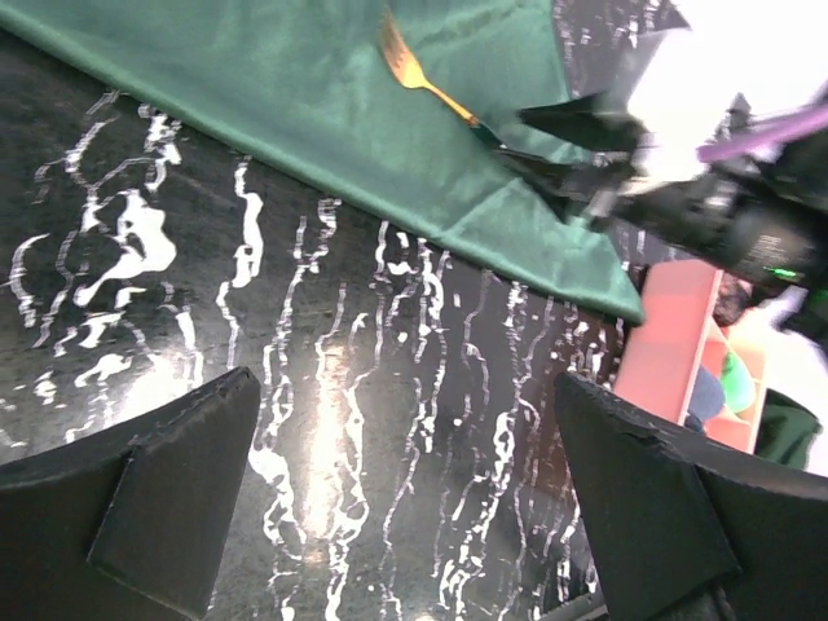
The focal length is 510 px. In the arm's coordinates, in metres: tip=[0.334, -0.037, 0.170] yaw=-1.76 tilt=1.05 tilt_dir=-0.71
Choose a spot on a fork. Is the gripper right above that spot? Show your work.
Fork: at (404, 64)
Where the gripper would land: (215, 344)
Error right in the image ≈ 0.121 m
Error up in the image ≈ 0.186 m
Image right, in the arm's axes = (cos(yaw), sin(yaw)) = (cos(-1.76), sin(-1.76)) = (-0.188, -0.982)
Image up, in the arm's axes = (-sin(yaw), cos(yaw)) = (0.982, -0.188)
Move = error right * image right + error up * image up = 0.121 * (-0.188, -0.982) + 0.186 * (0.982, -0.188) = (0.160, -0.154) m
New position = tip + move = (0.334, -0.037) + (0.160, -0.154) = (0.494, -0.191) m
Length of the move = sqrt(0.160^2 + (-0.154)^2) = 0.222 m
Lined up (within 0.02 m)? 0.222 >= 0.02, so no
